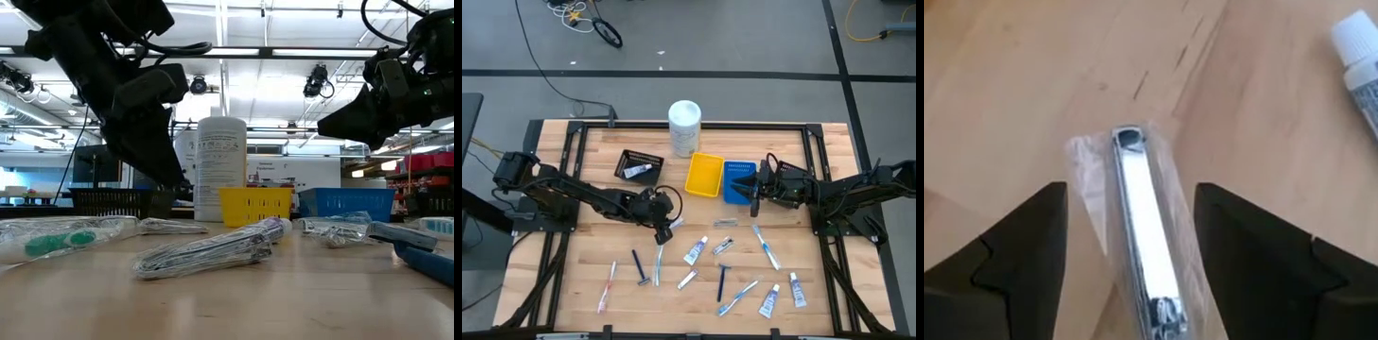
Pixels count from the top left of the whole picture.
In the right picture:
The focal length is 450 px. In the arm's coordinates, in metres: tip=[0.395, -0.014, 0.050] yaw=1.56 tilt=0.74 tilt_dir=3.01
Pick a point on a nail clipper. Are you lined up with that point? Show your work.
Nail clipper: pixel (1144, 242)
Going straight down, the gripper lands at: (1105, 238)
Offset right in the image ~ 0.012 m
Offset up in the image ~ -0.003 m
Image right, in the arm's axes = (cos(yaw), sin(yaw)) = (cos(1.56), sin(1.56)) = (0.011, 1.000)
Image up, in the arm's axes = (-sin(yaw), cos(yaw)) = (-1.000, 0.011)
Move = offset right * image right + offset up * image up = 0.012 * (0.011, 1.000) + (-0.003) * (-1.000, 0.011) = (0.003, 0.012) m
Goal = tip + move = (0.395, -0.014) + (0.003, 0.012) = (0.398, -0.002) m
Length of the move = sqrt(0.003**2 + 0.012**2) = 0.012 m
Lined up (within 0.02 m)? 0.012 < 0.02, so yes
